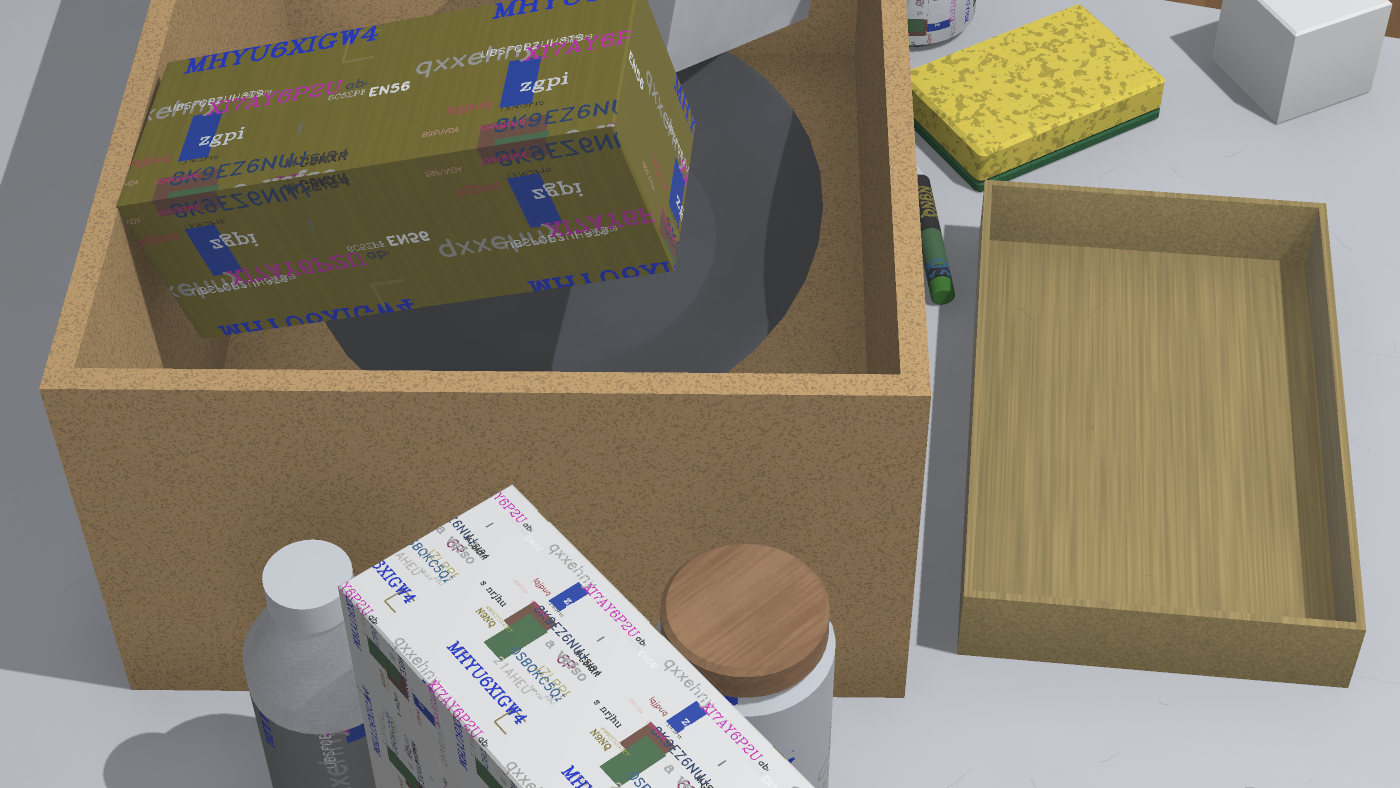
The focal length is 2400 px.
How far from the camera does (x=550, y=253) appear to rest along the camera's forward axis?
86.6cm

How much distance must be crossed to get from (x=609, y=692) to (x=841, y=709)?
10.28 inches

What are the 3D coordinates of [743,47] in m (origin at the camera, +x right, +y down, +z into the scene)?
(0.022, -0.172, 1.189)

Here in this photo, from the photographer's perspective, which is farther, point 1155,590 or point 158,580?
point 1155,590

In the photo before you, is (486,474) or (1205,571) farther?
(1205,571)

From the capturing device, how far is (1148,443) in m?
1.010

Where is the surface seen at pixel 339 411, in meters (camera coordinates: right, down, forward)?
(-0.122, 0.006, 0.813)

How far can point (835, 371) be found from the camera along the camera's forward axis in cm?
104.1

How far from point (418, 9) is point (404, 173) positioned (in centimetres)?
35.3

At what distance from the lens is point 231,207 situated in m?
0.863

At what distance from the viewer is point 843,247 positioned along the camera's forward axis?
3.592 feet

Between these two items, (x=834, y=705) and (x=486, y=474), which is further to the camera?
(x=834, y=705)

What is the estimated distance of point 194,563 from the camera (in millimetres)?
874

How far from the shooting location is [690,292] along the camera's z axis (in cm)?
98.9

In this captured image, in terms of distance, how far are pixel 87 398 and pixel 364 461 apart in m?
0.096

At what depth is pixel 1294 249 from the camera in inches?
42.53

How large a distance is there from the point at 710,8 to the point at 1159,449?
26.4 cm
